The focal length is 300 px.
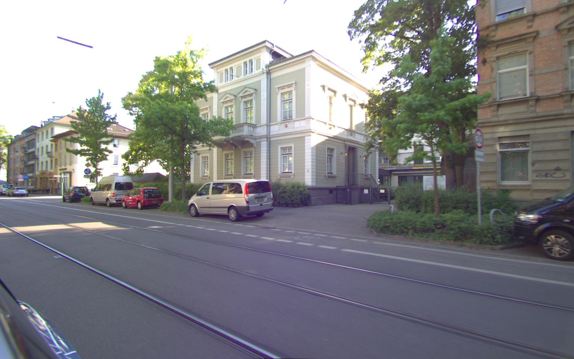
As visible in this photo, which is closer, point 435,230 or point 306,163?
point 435,230

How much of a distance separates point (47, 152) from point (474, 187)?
7294 centimetres

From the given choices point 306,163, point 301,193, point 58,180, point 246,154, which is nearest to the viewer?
point 301,193

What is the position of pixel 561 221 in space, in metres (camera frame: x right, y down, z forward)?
(6.19, 0.93, 6.62)

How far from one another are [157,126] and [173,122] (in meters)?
2.66

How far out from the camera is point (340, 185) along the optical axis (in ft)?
72.6

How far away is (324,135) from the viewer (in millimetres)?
20588

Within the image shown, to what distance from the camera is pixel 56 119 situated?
61.9 m

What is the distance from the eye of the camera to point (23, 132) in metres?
72.1

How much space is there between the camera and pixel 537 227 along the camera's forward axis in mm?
6964

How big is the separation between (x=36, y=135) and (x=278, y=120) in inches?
2806

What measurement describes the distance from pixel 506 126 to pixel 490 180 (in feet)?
7.70

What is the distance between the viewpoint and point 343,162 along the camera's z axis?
2267 centimetres

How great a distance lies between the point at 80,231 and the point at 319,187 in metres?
13.6

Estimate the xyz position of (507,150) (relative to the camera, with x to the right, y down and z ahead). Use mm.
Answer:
(9886, -1215, 13091)

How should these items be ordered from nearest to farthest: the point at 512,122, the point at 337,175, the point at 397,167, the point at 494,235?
1. the point at 494,235
2. the point at 512,122
3. the point at 337,175
4. the point at 397,167

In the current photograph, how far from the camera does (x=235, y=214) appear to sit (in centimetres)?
1360

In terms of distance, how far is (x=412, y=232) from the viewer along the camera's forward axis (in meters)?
9.17

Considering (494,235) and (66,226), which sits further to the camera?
(66,226)

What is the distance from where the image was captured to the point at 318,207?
19.1 m

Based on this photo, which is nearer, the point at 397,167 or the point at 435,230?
the point at 435,230

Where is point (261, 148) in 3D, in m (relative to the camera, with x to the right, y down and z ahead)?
(-1.53, -2.10, 21.78)

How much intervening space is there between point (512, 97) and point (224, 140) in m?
17.6
